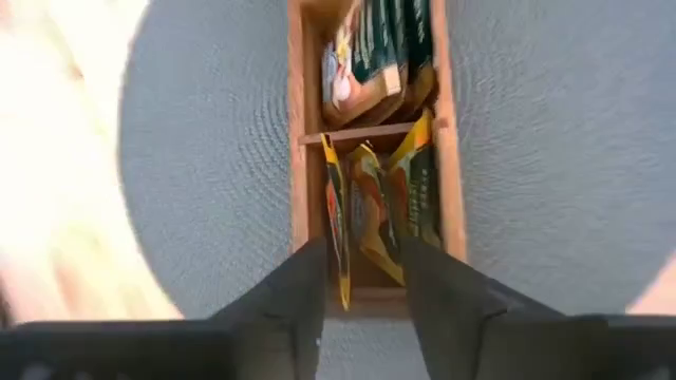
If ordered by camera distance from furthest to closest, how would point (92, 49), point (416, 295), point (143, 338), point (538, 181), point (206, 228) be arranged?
point (92, 49) > point (206, 228) > point (538, 181) > point (416, 295) > point (143, 338)

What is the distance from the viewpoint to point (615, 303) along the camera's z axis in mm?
169

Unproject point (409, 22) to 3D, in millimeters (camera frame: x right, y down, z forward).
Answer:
(29, -67, 135)

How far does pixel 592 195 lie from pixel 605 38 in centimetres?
8.6

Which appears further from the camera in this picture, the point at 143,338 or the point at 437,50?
the point at 437,50

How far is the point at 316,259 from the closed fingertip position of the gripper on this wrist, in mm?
29

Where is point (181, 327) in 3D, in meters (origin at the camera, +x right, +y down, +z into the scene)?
(-0.016, 0.014, 0.034)

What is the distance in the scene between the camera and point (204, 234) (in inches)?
9.19

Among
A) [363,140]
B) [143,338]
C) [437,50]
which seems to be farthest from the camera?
[363,140]

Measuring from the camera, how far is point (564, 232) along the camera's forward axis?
17.8cm

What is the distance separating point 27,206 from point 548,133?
1.259 feet

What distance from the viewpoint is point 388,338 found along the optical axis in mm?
196

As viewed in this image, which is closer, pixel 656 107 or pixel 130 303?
pixel 656 107

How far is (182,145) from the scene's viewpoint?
245 mm

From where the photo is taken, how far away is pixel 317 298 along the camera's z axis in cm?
8.0

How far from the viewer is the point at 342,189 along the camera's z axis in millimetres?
158

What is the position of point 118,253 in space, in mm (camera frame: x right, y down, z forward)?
(-160, 46, 251)

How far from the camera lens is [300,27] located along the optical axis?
17.7 centimetres

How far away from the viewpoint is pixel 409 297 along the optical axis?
0.323 ft

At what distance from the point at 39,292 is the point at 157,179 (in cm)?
13.8

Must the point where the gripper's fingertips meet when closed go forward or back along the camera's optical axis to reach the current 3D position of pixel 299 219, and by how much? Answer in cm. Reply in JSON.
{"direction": "forward", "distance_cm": 5.6}

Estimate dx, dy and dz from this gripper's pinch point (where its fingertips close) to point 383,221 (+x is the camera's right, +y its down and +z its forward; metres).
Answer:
(0.011, -0.005, 0.045)

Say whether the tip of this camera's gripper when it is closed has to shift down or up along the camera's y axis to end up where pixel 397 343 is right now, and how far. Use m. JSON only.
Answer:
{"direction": "down", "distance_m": 0.068}

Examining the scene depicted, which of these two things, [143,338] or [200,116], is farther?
[200,116]

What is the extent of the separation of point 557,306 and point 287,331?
6.92 inches

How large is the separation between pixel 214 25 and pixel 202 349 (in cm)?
26.4

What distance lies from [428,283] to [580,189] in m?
0.143
